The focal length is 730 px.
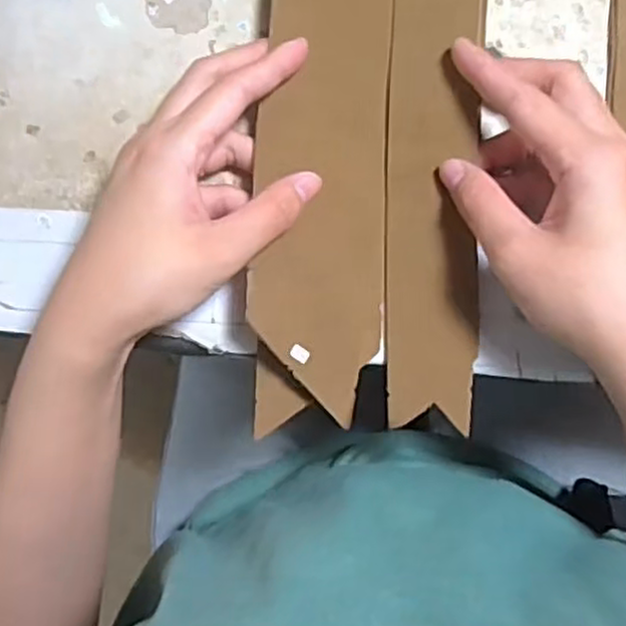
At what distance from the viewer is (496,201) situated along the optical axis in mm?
282

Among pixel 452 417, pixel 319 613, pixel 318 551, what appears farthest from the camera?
pixel 452 417

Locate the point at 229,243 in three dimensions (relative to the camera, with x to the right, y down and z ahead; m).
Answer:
(-0.033, -0.028, 0.278)

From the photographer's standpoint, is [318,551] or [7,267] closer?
[318,551]

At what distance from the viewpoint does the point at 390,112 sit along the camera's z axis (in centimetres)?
31.7

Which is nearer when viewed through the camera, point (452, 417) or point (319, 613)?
point (319, 613)

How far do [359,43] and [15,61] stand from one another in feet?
0.539

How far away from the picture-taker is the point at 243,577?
0.798ft

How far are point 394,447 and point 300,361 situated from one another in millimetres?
134

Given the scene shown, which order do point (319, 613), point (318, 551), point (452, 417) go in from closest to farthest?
point (319, 613) → point (318, 551) → point (452, 417)

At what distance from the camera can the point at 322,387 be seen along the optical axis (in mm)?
318

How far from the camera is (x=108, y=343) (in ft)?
0.898

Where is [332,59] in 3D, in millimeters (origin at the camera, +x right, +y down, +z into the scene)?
(8, -112, 313)

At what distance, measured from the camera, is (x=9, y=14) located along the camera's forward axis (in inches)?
13.25

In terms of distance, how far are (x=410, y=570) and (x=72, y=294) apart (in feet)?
0.527

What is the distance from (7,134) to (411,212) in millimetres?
194

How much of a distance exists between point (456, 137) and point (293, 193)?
0.076 meters

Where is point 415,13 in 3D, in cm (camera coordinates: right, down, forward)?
(4.5, -13.3, 31.5)

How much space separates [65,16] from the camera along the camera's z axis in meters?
0.333

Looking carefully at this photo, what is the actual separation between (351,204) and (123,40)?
0.444 feet

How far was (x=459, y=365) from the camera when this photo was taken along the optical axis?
0.318m

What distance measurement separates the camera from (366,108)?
31.6cm
